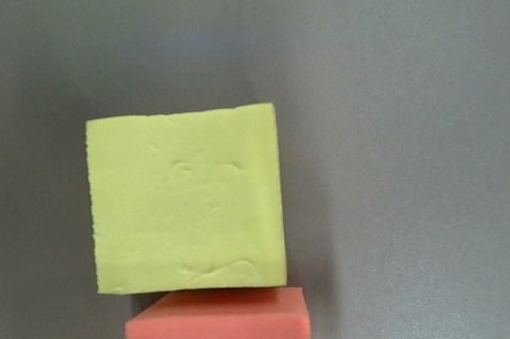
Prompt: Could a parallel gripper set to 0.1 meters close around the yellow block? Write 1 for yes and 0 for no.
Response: 1

